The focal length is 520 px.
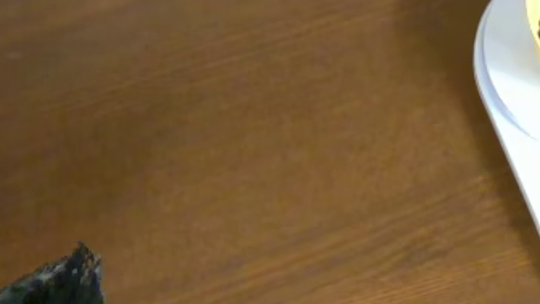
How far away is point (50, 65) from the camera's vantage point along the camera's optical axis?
46.1 centimetres

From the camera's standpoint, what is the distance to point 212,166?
387 mm

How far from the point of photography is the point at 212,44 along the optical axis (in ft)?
1.369

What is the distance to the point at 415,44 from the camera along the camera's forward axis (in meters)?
0.363

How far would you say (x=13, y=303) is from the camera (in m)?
0.082

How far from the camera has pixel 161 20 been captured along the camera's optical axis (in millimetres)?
440

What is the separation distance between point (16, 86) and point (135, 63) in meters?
0.107

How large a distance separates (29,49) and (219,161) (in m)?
0.212

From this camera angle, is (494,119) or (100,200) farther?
(100,200)

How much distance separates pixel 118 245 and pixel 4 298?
0.319 meters

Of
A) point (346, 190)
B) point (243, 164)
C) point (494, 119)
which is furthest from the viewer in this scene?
point (243, 164)

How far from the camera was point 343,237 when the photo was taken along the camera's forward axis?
0.343 meters

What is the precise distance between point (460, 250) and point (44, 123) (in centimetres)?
33.3

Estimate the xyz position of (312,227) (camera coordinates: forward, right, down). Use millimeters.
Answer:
(351, 29, 49)

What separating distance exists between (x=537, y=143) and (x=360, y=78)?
0.428ft

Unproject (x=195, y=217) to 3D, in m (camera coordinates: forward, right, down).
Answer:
(0.380, -0.050, 0.045)

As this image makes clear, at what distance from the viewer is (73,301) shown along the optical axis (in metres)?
0.095

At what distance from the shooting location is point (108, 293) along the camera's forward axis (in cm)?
38.5

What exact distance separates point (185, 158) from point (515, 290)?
0.788 ft

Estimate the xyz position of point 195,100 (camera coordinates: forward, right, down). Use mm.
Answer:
(407, -55, -40)

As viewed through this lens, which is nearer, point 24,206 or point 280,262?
point 280,262

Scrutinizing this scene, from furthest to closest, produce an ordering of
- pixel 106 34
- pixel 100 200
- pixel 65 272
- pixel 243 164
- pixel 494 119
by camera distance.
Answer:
pixel 106 34, pixel 100 200, pixel 243 164, pixel 494 119, pixel 65 272
